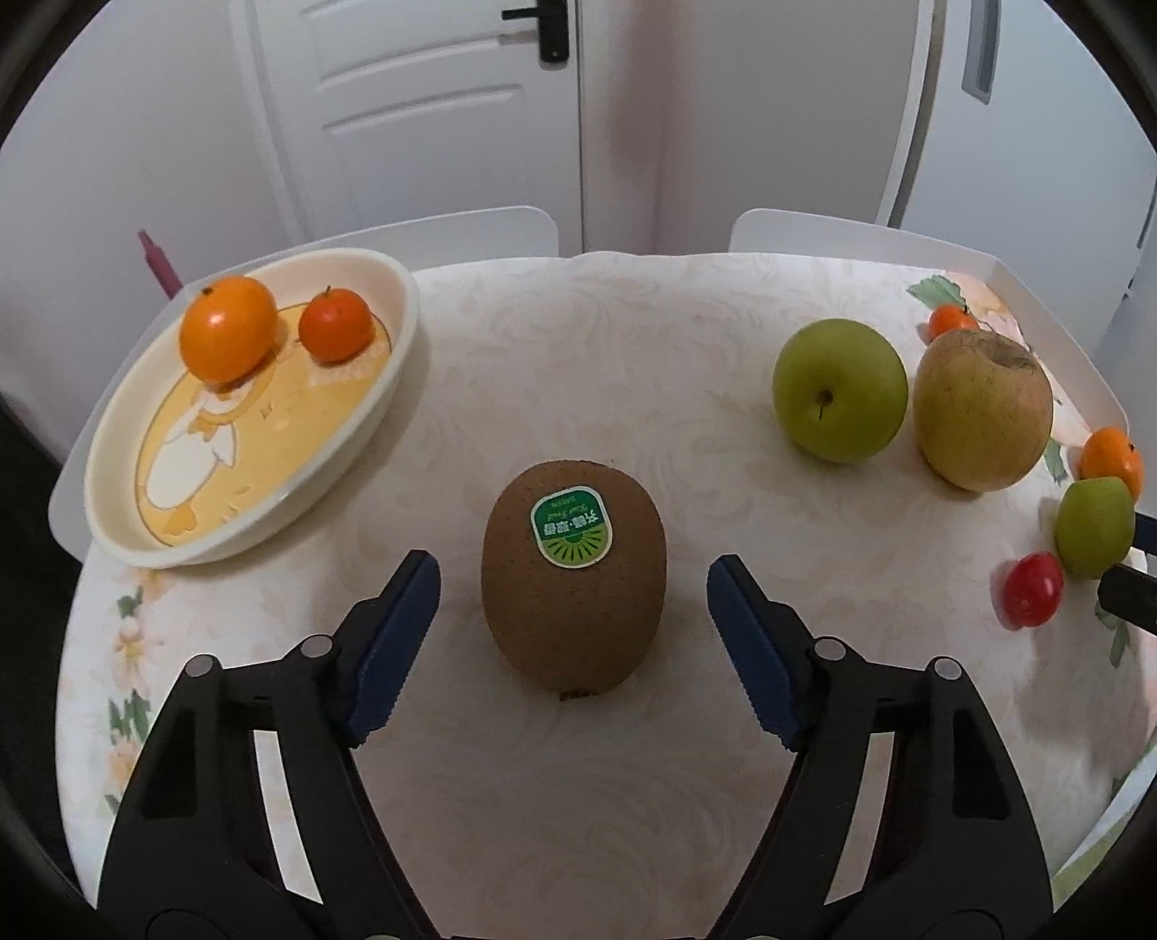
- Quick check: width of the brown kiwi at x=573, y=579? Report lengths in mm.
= 45
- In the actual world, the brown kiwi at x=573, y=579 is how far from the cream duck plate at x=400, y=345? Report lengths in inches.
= 4.2
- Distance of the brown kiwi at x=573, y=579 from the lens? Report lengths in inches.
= 3.8
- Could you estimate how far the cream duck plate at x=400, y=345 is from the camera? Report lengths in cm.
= 15.2
